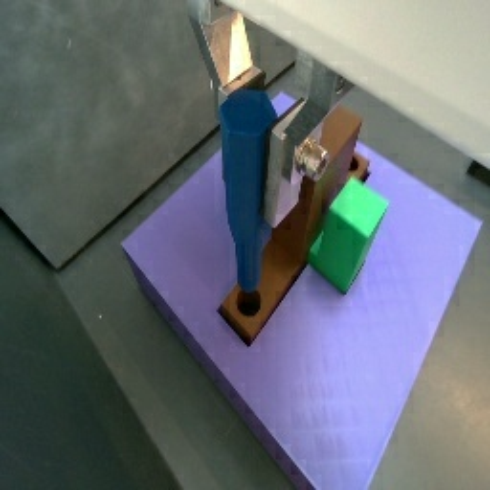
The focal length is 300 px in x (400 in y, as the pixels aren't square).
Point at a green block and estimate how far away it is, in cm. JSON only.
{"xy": [351, 224], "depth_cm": 20.1}
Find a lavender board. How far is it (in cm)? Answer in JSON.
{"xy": [326, 387], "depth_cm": 20.6}
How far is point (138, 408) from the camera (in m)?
0.255
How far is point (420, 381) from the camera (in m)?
0.258
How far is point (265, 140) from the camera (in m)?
0.116
